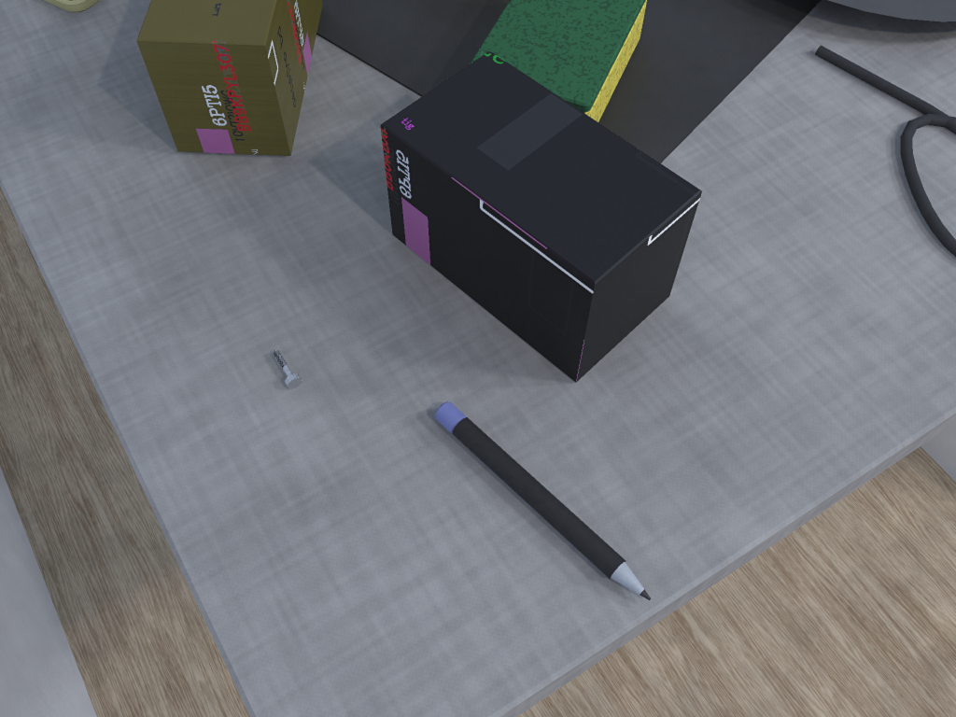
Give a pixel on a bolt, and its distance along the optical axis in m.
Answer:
(290,376), 0.409 m

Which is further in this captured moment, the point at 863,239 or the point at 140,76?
the point at 140,76

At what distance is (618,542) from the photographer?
0.377 meters

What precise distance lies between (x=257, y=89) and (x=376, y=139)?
7.3 centimetres

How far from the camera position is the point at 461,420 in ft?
1.296

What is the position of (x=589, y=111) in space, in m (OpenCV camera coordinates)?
(0.057, -0.126, 0.468)

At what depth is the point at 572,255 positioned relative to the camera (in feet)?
1.182

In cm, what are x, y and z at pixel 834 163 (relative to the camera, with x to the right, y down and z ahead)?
(19.0, -10.4, 49.0)

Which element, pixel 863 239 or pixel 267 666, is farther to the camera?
pixel 863 239

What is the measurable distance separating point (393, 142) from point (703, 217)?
169mm

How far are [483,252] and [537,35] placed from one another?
0.154m

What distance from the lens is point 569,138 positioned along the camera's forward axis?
1.293 ft

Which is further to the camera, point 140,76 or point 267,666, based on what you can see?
point 140,76

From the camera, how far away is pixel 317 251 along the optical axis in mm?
456

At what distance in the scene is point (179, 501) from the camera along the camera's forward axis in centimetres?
38.5

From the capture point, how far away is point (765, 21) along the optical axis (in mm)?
550

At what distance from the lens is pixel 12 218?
1420 mm

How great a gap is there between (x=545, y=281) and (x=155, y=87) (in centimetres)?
22.4
